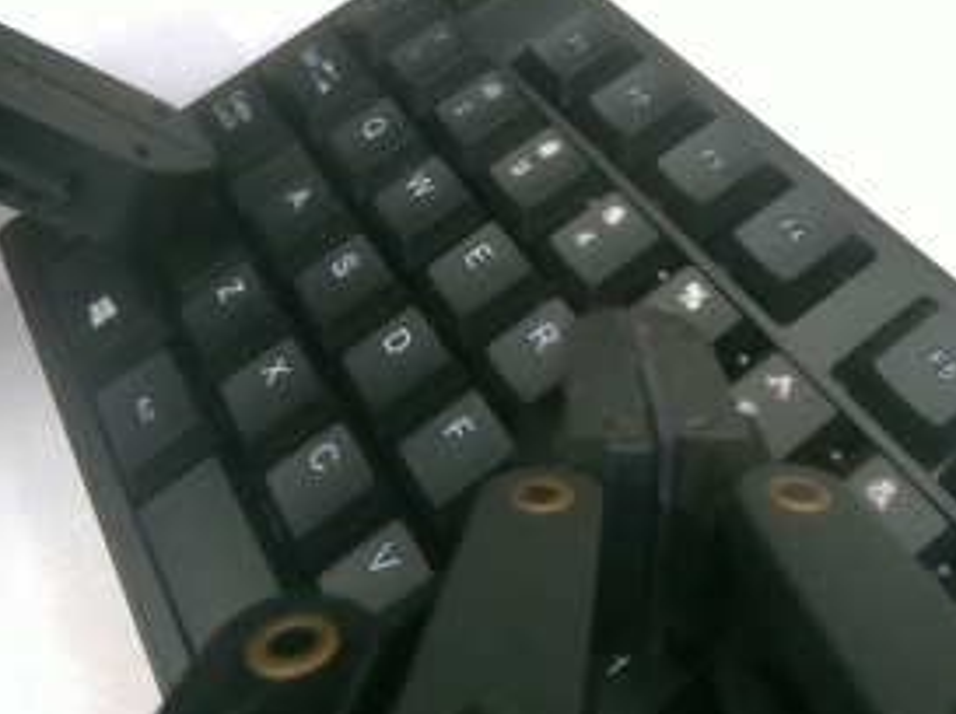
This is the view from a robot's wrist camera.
In the real world, how wide is the key at (159, 435) in mm? Roughly is fine. Number only.
14
What's the distance from my viewpoint to the key at (159, 435) in mm? Roughly is fine. Number only.
122
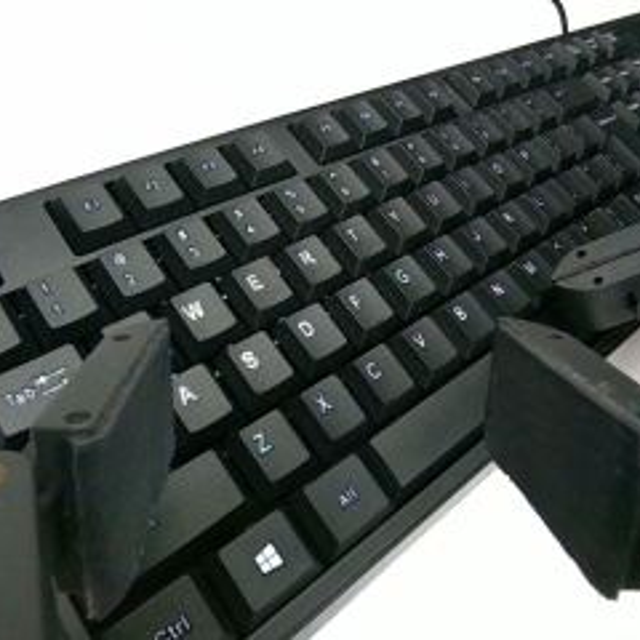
What's the distance from my viewpoint to the key at (342, 505) in mm? Roughly is fine. Number only.
135
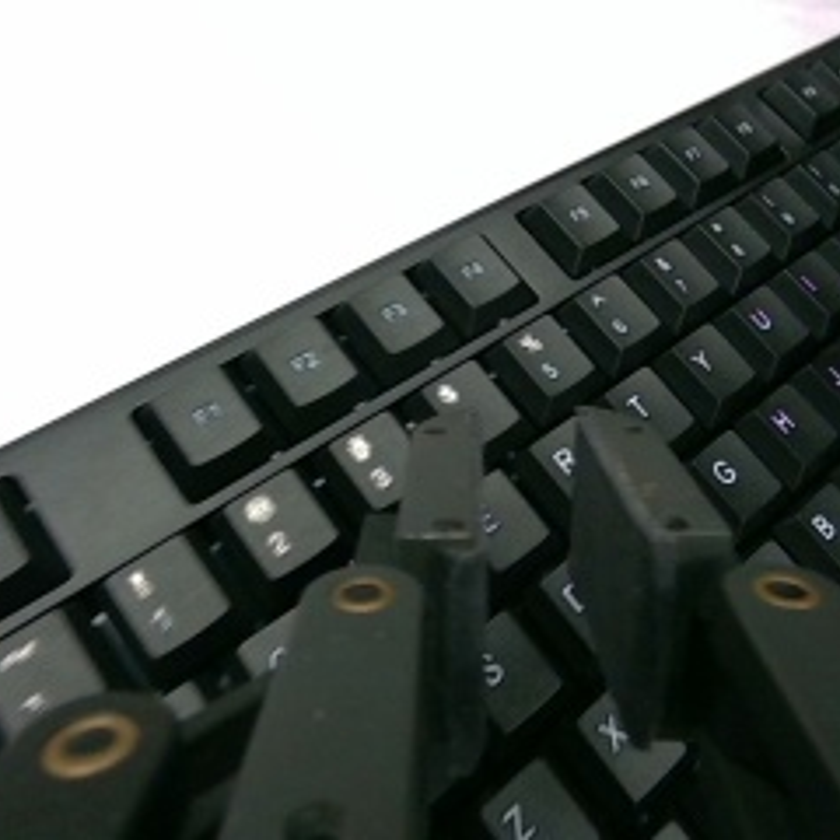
What's the distance from my viewpoint to the key at (299, 365) in mm? Roughly is fine. Number only.
129
